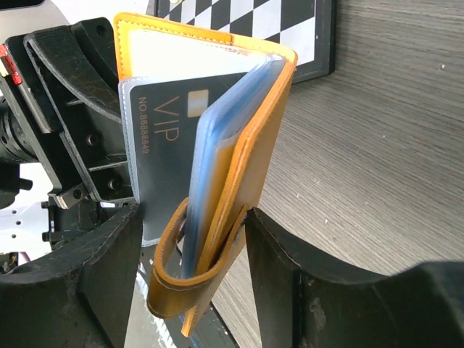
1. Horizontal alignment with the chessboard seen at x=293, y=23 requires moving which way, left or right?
Right
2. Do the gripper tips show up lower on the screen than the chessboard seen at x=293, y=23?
Yes
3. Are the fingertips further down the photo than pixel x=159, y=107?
Yes
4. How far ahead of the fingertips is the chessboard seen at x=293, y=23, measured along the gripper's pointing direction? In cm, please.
18.7 cm
